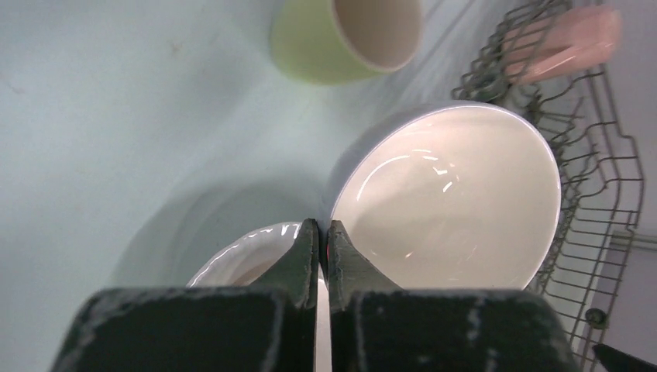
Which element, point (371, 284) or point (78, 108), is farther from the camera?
point (78, 108)

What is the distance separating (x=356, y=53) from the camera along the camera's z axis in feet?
0.66

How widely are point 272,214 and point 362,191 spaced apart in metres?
0.14

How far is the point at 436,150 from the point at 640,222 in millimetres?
924

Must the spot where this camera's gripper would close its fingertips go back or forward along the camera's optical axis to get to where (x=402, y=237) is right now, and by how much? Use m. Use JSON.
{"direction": "forward", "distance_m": 0.026}

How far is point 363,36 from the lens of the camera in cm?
26.0

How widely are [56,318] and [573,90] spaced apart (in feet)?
2.45

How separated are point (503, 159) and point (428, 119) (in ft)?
0.15

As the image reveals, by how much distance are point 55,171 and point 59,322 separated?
0.09 m

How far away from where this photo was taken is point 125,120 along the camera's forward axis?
0.22 meters

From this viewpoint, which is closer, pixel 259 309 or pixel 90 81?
pixel 259 309

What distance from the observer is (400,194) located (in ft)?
0.55

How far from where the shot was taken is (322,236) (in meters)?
0.12

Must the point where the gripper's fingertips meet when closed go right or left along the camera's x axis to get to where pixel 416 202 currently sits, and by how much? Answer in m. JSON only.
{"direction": "right", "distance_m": 0.047}

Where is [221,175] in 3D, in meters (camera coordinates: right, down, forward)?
(-0.084, -0.009, 0.256)

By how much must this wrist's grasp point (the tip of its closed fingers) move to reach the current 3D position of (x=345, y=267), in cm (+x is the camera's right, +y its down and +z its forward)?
(0.6, 0.4, -6.0)

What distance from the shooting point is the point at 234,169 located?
0.859 feet

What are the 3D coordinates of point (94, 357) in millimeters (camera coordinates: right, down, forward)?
(-22, 16, 30)

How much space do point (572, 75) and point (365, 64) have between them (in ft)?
1.76

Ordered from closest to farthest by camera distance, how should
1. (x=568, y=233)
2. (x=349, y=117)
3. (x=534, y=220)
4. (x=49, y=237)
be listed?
(x=534, y=220), (x=49, y=237), (x=349, y=117), (x=568, y=233)

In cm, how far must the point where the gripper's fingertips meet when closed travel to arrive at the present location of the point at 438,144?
6.6

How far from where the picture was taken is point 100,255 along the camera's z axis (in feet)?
0.70

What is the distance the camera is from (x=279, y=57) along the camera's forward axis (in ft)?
0.86

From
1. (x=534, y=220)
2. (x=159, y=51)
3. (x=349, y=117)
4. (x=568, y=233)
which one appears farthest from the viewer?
(x=568, y=233)

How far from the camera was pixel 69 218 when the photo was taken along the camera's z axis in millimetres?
203

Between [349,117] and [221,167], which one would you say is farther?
[349,117]

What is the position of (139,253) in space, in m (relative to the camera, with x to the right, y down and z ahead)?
(-0.131, 0.046, 0.227)
